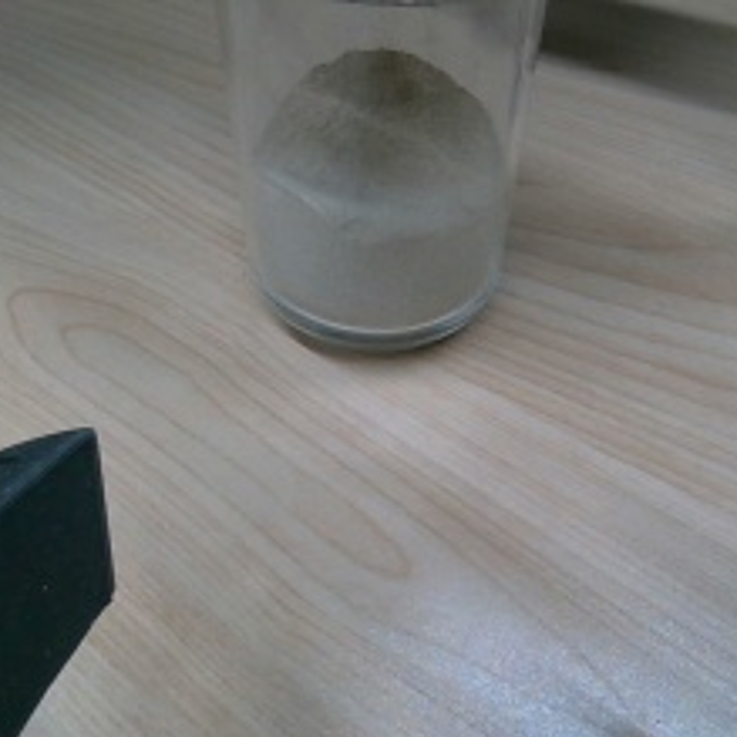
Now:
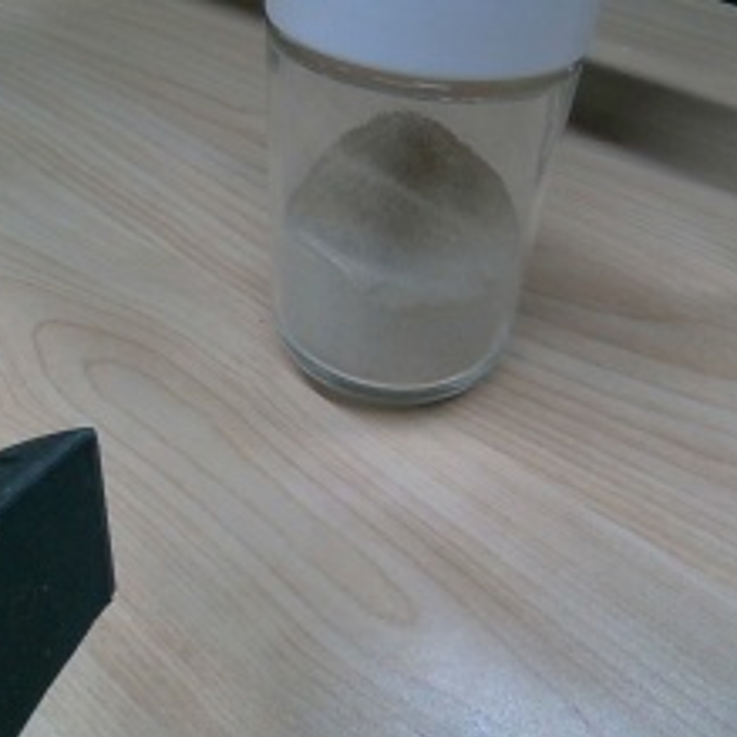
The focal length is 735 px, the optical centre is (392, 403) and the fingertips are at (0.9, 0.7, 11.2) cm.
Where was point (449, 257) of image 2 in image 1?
[428, 187]
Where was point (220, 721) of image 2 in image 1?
[204, 684]
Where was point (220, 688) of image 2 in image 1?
[204, 650]
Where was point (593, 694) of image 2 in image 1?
[601, 639]
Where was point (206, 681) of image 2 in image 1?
[189, 644]
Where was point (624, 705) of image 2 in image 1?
[634, 648]
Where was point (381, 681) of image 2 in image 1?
[374, 636]
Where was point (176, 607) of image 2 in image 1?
[158, 570]
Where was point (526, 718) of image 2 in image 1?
[528, 667]
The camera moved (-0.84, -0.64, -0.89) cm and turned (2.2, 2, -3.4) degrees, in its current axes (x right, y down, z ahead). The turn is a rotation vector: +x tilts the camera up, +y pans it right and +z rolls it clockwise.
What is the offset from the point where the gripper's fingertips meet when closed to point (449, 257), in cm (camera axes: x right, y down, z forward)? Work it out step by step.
Same point in image 1: (428, 187)
Lens distortion: small
Corrected for the turn = (428, 187) rotated by (-2.2, -2, 3.4) degrees = (414, 219)
Parallax in y = 219 − 257 = -38 px
Pixels from centre = 219 − 403 = -184 px
Depth = (focal length × move down − pixels from centre × move ahead) ÷ parallax = (735 × (-0.64) − (-184) × (-0.89)) ÷ (-38) = (-470.4 − 163.76) ÷ (-38) = -634.16 ÷ (-38) = 16.7 cm
Right of the camera = (x − centre x) × depth ÷ focal length = (449 − 392) × 16.7 ÷ 735 = 1.3 cm
Down from the camera = (y − centre y) × depth ÷ focal length = (257 − 403) × 16.7 ÷ 735 = -3.3 cm
Offset = (right, down, depth) − fingertips = (1.3, -3.3, 16.7) − (0.9, 0.7, 11.2) = (0.4, -4.0, 5.5) cm
Between the fingers? no
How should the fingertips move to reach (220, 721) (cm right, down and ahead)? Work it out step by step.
Same point in image 1: (204, 684)
Lens distortion: small
Corrected for the turn = (204, 684) rotated by (-2.2, -2, 3.4) degrees = (156, 707)
Parallax in x = 156 − 220 = -64 px
Pixels from centre = 156 − 392 = -236 px
Depth = (focal length × move right − pixels from centre × move ahead) ÷ parallax = (735 × (-0.84) − (-236) × (-0.89)) ÷ (-64) = (-617.4 − 210.04) ÷ (-64) = -827.44 ÷ (-64) = 12.9 cm
Right of the camera = (x − centre x) × depth ÷ focal length = (220 − 392) × 12.9 ÷ 735 = -3.0 cm
Down from the camera = (y − centre y) × depth ÷ focal length = (721 − 403) × 12.9 ÷ 735 = 5.6 cm
Offset = (right, down, depth) − fingertips = (-3.0, 5.6, 12.9) − (0.9, 0.7, 11.2) = (-3.9, 4.9, 1.7) cm
Between the fingers? no
